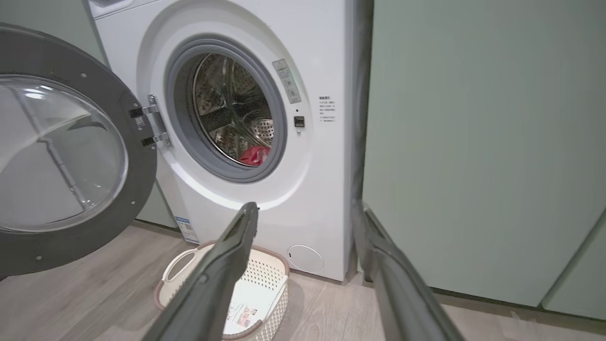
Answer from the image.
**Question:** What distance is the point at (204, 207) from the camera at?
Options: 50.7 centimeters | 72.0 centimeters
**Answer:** 72.0 centimeters

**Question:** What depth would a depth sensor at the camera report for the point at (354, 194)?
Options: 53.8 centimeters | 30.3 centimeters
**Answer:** 53.8 centimeters

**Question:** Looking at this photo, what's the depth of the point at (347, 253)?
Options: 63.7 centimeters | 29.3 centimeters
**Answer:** 63.7 centimeters

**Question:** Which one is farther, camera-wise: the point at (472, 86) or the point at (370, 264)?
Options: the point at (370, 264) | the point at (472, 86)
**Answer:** the point at (472, 86)

